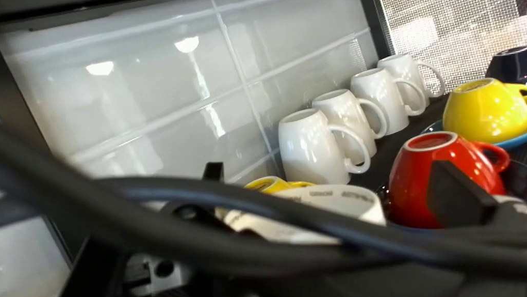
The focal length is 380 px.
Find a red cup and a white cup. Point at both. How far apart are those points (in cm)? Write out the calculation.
Red cup: at (427, 147), depth ~ 32.0 cm
White cup: at (315, 163), depth ~ 47.7 cm
Gap across the image ~ 7.6 cm
Depth gap = 47.7 - 32.0 = 15.7 cm
Distance = sqrt(gap across the image**2 + depth gap**2) = sqrt(7.6**2 + 15.7**2) = 17.4 cm
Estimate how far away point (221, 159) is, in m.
0.471
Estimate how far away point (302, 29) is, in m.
0.618
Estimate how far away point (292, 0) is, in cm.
60.7
